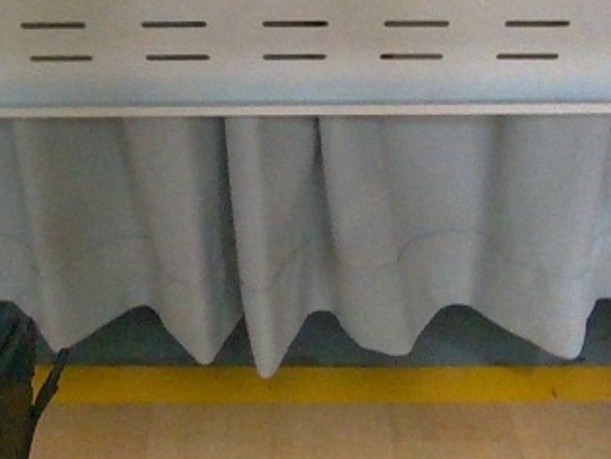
Compare the spot at (x=576, y=179) with the spot at (x=195, y=421): which one is closer to the camera?
The spot at (x=576, y=179).
Compare the spot at (x=549, y=331) with the spot at (x=534, y=382): which one is closer to the camera?
The spot at (x=549, y=331).
does the spot at (x=382, y=310) exceed 31cm in distance from the camera
Return a boolean.
True
Looking at this photo, what's the depth of the spot at (x=306, y=436), in centimeters?
80.2cm.
Give the depth of the spot at (x=316, y=362) relative to the camera. [centimeters]
85.7cm.
